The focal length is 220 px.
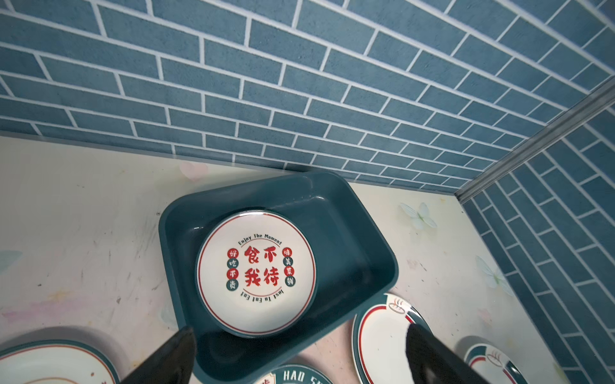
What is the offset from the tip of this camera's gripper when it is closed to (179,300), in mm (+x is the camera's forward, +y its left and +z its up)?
(159, 140, -49)

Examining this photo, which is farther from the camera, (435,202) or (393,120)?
(435,202)

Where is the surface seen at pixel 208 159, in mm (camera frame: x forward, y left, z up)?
(482, 203, 106)

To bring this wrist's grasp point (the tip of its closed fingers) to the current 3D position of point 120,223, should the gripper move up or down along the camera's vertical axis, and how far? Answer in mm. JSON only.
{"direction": "up", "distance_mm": 32}

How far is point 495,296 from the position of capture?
0.543 metres

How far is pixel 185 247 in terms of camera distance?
35.2 cm

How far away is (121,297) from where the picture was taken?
29.8 centimetres

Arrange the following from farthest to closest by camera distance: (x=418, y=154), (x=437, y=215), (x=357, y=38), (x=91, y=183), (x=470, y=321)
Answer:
1. (x=437, y=215)
2. (x=418, y=154)
3. (x=470, y=321)
4. (x=91, y=183)
5. (x=357, y=38)

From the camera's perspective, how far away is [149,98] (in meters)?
0.369

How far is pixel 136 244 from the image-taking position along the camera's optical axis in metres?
0.338

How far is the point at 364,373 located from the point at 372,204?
0.348 meters

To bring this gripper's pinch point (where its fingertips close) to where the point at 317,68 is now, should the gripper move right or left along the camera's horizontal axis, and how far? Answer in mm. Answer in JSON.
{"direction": "right", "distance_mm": 32}

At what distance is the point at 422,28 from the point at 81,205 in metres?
0.598

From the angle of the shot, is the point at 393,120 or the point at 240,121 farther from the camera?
the point at 393,120

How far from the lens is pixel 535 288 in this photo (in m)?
0.584

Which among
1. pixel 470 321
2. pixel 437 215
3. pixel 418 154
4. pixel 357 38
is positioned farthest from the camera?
pixel 437 215

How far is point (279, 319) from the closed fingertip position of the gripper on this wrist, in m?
0.256

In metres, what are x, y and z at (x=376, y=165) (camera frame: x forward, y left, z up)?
(0.589, -0.212, 0.113)

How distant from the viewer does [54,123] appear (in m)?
0.381

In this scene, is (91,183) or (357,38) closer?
(357,38)

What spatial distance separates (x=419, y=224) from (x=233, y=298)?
1.663 feet

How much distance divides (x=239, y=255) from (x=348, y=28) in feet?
1.229

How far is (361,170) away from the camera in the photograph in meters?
0.596

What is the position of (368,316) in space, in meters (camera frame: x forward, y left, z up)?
(0.390, -0.126, -0.181)

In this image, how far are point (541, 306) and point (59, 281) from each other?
40.10 inches

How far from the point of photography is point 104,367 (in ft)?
0.816

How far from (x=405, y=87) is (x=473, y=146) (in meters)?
0.324
